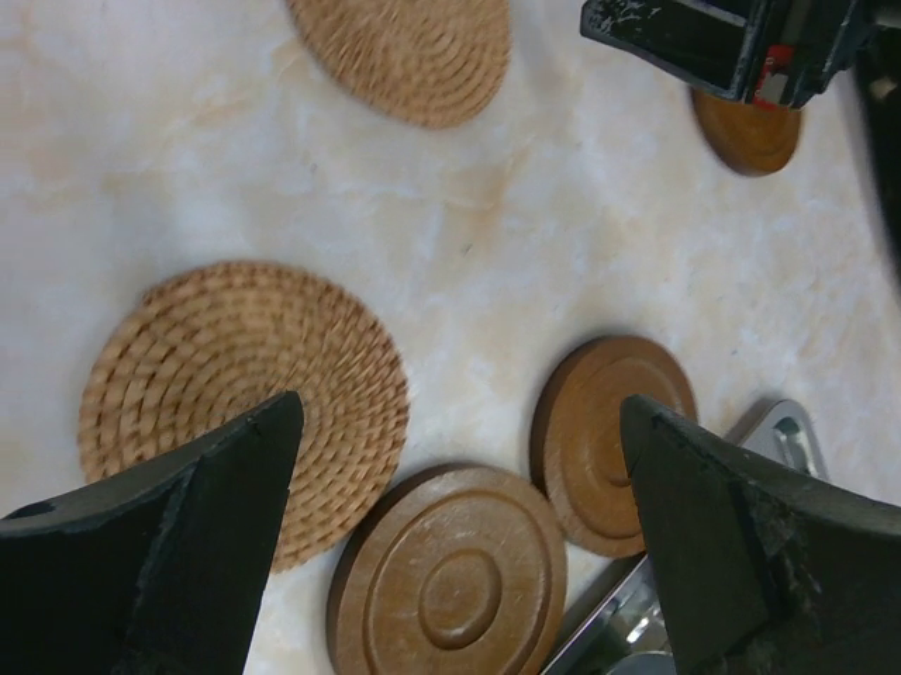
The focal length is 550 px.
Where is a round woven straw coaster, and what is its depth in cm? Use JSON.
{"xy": [227, 336], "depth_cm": 18.2}
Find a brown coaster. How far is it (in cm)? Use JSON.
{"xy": [448, 584], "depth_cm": 22.3}
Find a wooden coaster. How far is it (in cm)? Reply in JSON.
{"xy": [755, 139], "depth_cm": 33.7}
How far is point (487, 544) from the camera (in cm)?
23.1
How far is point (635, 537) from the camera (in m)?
0.27
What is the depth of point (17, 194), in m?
0.16
